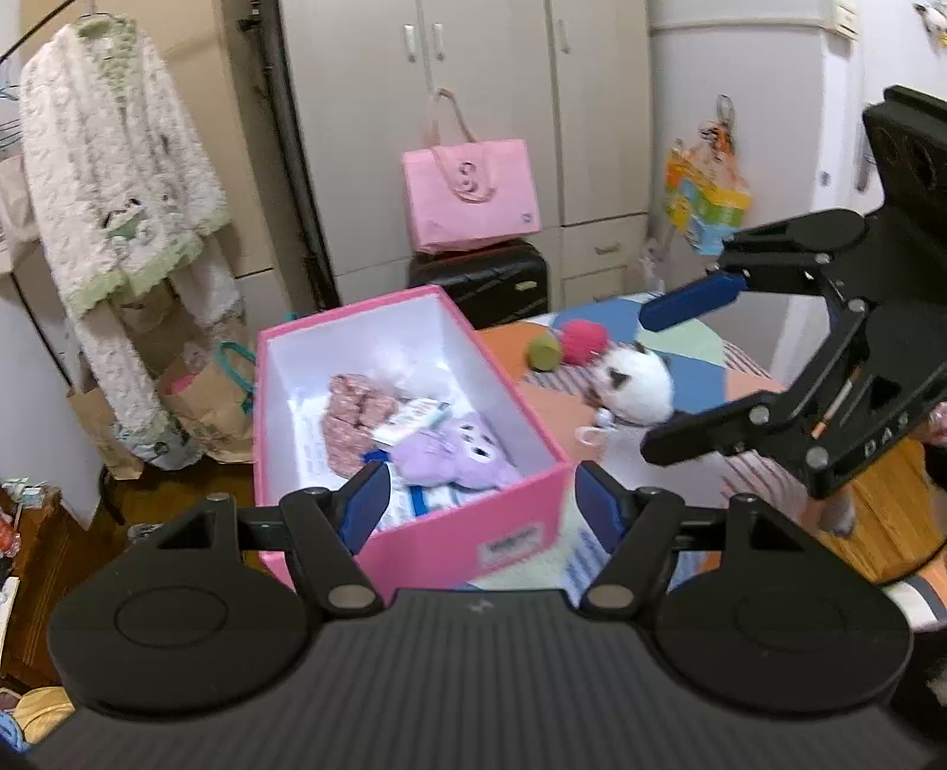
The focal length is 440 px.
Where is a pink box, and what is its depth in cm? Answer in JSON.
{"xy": [445, 549], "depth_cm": 27.3}
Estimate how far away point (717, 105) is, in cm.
89.6
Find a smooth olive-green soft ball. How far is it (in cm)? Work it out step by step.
Position in the image: (544, 354)
Edges: (544, 334), (544, 371)
Apparent size = 371 − 334 = 37 px
Actual size ≈ 4.3 cm
Distance from the camera = focal length × actual size / apparent size = 440 × 4.3 / 37 = 51.1 cm
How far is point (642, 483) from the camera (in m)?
0.38
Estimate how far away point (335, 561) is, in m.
0.07
